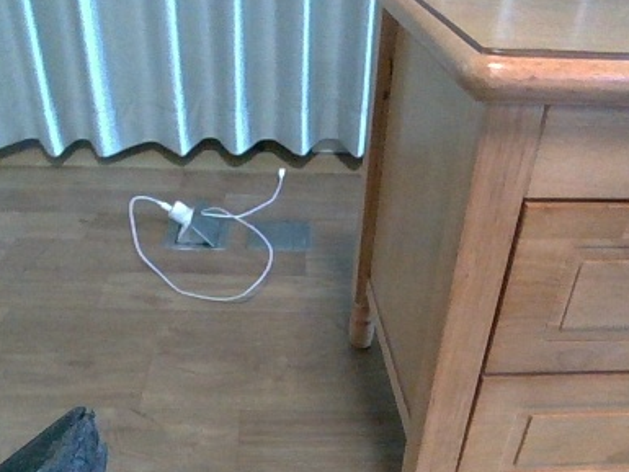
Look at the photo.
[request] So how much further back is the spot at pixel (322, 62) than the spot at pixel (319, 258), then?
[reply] 28cm behind.
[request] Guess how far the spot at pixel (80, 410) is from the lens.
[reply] 9cm.
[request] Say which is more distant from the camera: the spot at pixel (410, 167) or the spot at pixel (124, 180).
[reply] The farther one is the spot at pixel (124, 180).
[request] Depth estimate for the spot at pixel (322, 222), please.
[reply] About 131cm from the camera.
